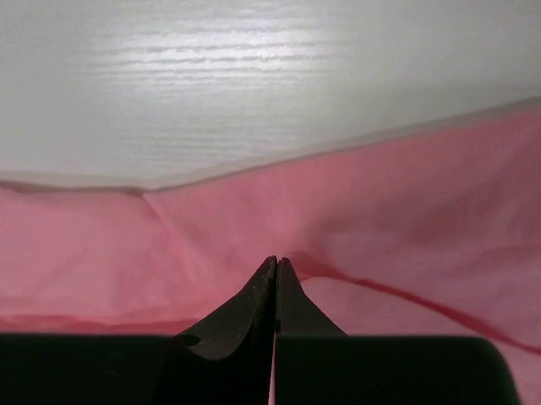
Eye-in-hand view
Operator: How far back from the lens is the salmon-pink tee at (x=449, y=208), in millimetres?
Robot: 152
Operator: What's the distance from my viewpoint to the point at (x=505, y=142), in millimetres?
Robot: 140
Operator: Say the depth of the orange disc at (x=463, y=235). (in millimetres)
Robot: orange disc not found
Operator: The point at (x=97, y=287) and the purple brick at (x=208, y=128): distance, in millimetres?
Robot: not in frame
